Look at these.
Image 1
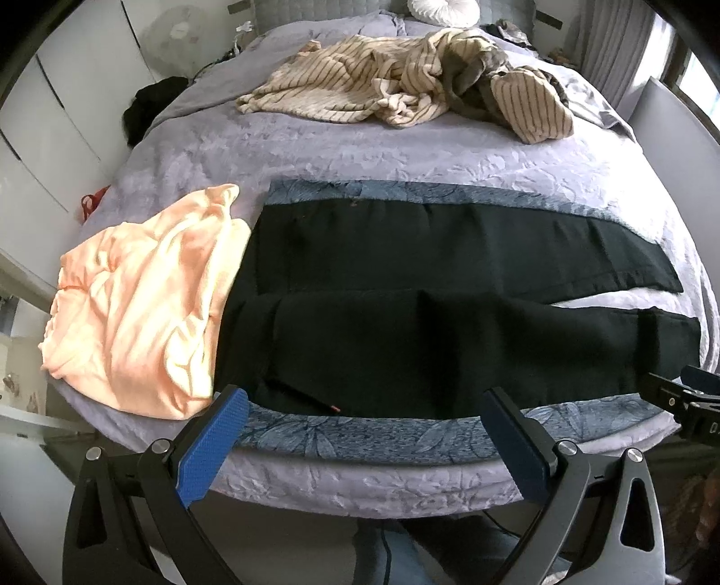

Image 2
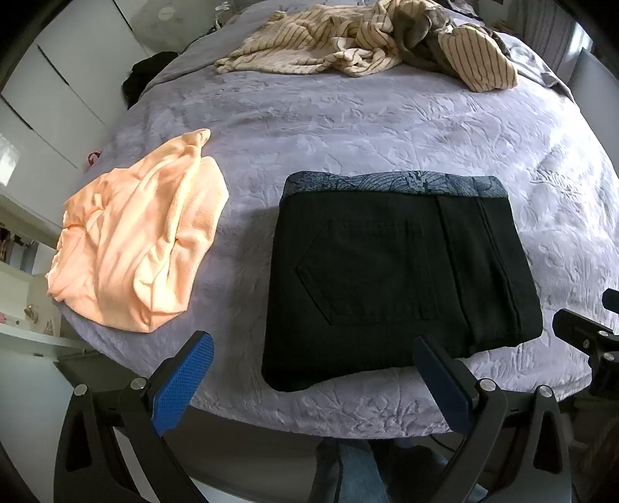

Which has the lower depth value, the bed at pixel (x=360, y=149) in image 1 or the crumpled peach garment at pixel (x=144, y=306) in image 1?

The crumpled peach garment is closer to the camera.

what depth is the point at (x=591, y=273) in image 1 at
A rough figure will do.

Looks like 30 cm.

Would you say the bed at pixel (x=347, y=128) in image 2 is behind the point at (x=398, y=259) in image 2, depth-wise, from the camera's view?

yes

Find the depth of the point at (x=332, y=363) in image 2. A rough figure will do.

Estimated at 17 cm.

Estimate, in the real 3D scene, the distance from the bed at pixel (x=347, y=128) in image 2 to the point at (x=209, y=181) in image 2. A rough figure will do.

They're about 21 cm apart.

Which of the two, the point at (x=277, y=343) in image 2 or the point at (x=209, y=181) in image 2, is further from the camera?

The point at (x=209, y=181) in image 2.

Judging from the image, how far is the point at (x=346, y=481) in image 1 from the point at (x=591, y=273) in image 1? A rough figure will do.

Roughly 41 cm in a straight line.

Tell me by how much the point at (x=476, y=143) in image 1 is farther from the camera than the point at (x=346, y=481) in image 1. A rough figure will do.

By about 17 cm.

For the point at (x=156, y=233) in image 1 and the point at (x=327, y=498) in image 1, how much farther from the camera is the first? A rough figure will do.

Close to 13 cm.

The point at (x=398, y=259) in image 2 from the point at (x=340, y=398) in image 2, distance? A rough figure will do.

About 14 cm apart.

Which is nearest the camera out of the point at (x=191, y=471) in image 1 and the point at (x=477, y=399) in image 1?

That's the point at (x=191, y=471) in image 1.

